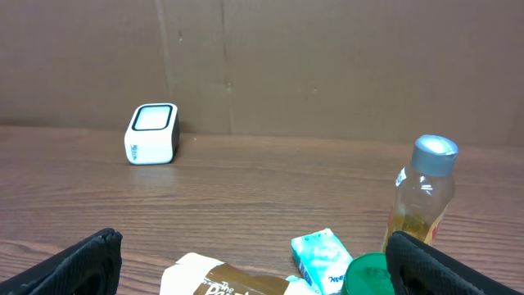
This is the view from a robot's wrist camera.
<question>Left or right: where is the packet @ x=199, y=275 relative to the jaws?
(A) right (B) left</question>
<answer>B</answer>
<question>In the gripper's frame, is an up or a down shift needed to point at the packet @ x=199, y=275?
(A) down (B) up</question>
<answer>A</answer>
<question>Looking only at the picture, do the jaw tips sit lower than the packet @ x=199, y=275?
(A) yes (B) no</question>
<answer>B</answer>
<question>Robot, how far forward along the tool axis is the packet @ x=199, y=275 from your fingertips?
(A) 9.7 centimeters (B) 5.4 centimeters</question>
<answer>A</answer>
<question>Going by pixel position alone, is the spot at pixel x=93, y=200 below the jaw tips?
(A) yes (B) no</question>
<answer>B</answer>
